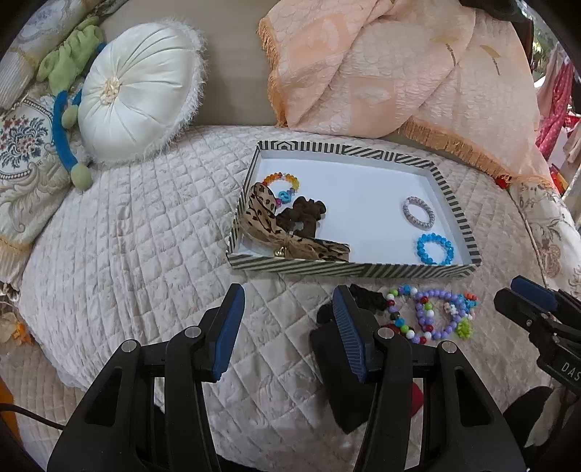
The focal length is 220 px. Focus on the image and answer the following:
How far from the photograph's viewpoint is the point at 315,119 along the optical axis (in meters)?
0.439

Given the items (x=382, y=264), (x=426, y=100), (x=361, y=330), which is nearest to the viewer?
(x=361, y=330)

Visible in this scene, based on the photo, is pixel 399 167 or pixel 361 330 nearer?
pixel 361 330

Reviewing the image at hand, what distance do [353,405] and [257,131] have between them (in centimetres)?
51.5

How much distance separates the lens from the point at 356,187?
13.31 inches

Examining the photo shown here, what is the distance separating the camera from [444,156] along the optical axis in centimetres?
42.8

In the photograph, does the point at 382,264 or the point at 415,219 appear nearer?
the point at 382,264

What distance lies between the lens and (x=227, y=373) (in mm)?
183

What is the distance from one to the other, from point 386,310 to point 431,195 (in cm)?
24.5

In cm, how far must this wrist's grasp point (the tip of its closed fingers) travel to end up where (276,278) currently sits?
12.0

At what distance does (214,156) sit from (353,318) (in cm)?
40.6

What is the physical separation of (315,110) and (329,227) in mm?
297

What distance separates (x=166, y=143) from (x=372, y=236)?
0.438m

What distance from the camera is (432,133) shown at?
381 mm

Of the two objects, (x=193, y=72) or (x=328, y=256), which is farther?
(x=193, y=72)

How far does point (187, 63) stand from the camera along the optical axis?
1.066 ft

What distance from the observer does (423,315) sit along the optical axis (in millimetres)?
209

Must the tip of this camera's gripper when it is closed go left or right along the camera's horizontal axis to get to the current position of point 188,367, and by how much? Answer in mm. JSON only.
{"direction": "left", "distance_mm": 32}

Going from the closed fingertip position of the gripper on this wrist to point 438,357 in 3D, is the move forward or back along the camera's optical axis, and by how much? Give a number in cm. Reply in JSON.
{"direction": "back", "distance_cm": 7.2}

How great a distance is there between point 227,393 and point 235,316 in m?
0.140

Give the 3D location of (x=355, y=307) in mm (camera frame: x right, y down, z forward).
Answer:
(31, 31, 95)

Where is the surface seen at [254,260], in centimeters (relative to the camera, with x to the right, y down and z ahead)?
(-3.4, 2.3, 23.1)

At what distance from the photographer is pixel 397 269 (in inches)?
8.90

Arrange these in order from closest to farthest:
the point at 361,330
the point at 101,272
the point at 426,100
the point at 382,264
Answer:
the point at 361,330
the point at 382,264
the point at 101,272
the point at 426,100

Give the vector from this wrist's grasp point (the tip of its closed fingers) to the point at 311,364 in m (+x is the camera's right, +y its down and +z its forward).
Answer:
(0.023, 0.087, 0.061)

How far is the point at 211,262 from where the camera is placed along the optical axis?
0.261 m

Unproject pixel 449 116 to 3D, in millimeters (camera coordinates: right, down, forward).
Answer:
(355, -268, 341)
